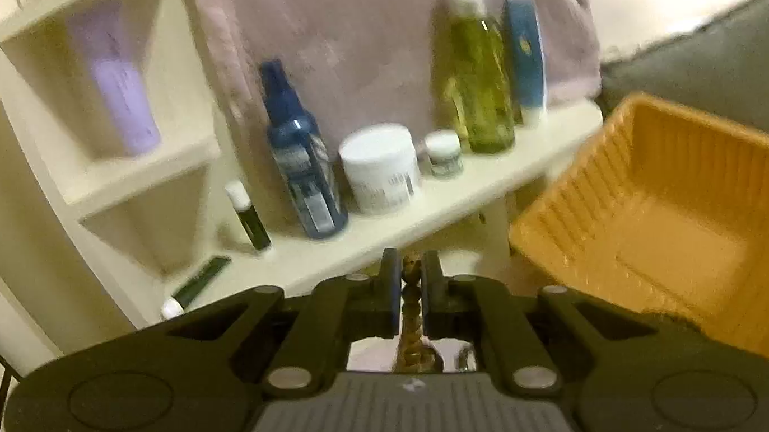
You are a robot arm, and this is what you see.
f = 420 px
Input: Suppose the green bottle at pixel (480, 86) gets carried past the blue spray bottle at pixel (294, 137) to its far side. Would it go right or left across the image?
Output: Left
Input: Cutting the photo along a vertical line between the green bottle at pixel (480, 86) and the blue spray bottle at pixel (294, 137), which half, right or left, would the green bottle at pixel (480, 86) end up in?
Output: Right
